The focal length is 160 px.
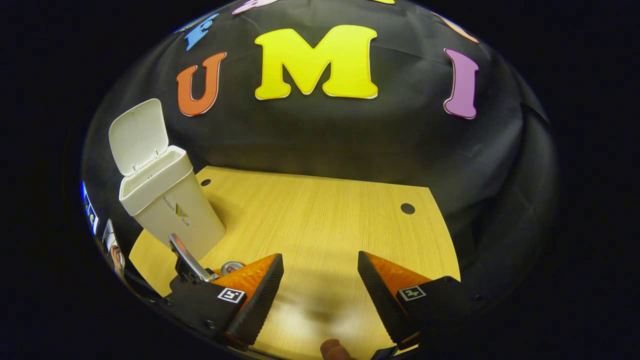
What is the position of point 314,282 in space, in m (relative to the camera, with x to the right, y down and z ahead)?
(-0.013, 0.240, 0.287)

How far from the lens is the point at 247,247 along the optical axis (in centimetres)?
36.1

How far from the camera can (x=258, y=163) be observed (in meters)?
0.573

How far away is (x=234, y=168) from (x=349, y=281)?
697 millimetres

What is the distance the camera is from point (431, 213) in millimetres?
451

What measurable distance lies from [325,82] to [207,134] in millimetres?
491

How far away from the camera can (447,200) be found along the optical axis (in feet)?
1.835

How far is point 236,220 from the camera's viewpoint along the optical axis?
0.439 metres

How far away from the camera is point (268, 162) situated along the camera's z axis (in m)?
0.566

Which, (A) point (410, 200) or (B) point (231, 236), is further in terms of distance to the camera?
(A) point (410, 200)

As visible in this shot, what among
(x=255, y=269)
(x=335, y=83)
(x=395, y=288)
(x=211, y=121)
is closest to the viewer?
(x=395, y=288)

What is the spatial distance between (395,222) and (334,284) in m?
0.270

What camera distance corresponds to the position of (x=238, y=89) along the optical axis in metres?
0.376

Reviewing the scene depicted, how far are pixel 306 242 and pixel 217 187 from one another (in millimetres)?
467

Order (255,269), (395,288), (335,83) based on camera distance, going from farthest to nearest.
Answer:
(335,83)
(255,269)
(395,288)

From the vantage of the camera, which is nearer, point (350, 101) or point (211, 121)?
point (350, 101)

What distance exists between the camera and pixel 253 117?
0.444 meters

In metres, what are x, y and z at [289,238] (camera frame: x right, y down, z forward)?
(-0.081, 0.160, 0.390)

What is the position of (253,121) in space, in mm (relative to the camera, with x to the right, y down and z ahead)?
(-216, -233, 453)

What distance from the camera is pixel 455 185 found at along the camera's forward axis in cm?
50.4

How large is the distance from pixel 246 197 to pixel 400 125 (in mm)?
573

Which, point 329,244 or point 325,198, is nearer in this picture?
point 329,244

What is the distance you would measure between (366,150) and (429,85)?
337 mm
